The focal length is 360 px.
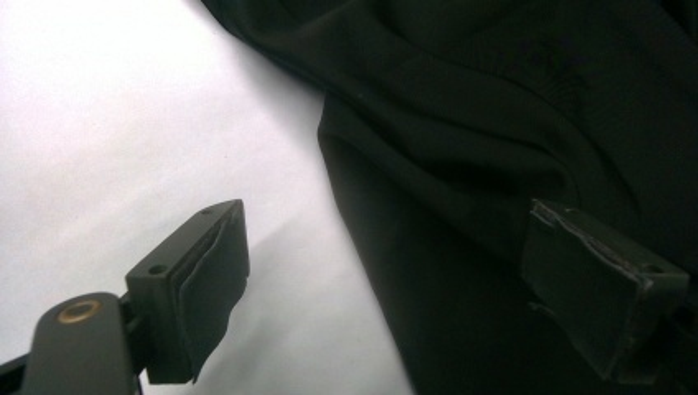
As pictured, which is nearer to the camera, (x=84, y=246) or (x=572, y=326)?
(x=572, y=326)

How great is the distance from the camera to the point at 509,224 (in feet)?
0.364

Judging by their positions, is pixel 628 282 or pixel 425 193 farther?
pixel 425 193

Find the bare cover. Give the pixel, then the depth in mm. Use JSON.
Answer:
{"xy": [124, 124], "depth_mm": 131}

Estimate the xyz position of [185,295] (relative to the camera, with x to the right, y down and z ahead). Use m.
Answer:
(-0.028, 0.017, 0.062)

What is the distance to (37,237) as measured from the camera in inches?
4.35

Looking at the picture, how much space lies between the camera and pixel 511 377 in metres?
0.095

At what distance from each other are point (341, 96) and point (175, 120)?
6.3cm

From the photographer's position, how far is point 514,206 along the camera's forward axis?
12.0cm

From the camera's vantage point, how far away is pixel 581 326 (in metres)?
0.073

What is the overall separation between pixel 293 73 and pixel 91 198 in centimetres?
8.8

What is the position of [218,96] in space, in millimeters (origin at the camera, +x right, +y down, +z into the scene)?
(-52, -40, 141)

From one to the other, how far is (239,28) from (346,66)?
0.176 ft

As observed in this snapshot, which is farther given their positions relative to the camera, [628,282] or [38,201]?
[38,201]

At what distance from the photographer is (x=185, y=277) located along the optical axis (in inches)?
2.47

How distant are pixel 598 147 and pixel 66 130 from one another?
0.206 meters

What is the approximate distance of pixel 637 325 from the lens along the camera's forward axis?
0.061 meters

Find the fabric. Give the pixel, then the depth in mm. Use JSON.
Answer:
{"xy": [494, 106], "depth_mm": 146}

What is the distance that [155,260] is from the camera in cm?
6.3
